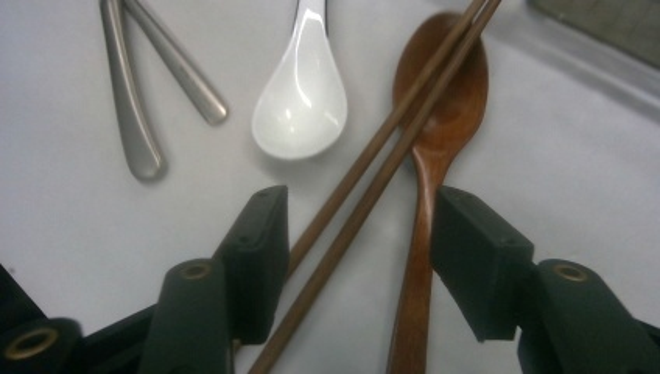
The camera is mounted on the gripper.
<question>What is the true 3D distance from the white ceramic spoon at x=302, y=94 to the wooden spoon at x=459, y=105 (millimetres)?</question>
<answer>70mm</answer>
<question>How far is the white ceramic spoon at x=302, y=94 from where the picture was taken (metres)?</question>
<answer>It's 0.155m away.</answer>
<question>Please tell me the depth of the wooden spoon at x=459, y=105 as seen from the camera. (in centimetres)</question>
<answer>Maybe 14.9cm.</answer>
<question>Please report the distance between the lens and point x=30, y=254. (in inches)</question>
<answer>Estimated at 6.5in.</answer>
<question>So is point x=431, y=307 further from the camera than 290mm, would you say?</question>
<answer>no</answer>
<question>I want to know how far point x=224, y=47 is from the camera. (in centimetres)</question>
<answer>Roughly 18.2cm from the viewpoint.</answer>
